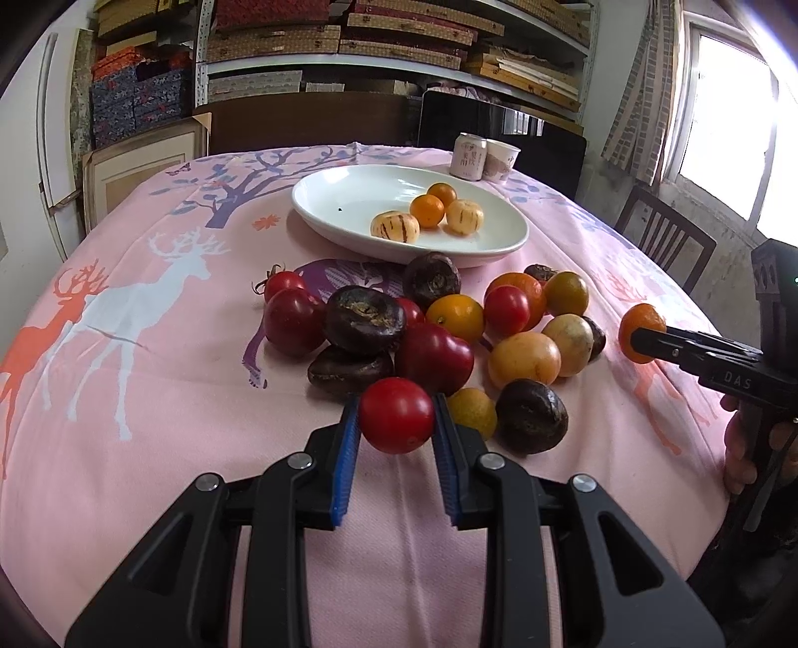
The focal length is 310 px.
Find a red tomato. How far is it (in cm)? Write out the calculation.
Pixel: (396, 414)
Edge pixels: (358, 415), (434, 415)
Span in pixels = 434 - 358 = 76 px
Actual span ≈ 2.8 cm
Depth = focal length · actual span / span in pixels = 310 · 2.8 / 76 = 11.4 cm
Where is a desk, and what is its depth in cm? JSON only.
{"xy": [149, 399], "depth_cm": 12.9}
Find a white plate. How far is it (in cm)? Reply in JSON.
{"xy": [348, 199], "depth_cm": 34.7}
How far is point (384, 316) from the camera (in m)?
0.155
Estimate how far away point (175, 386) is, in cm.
14.1
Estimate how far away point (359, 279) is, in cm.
23.8
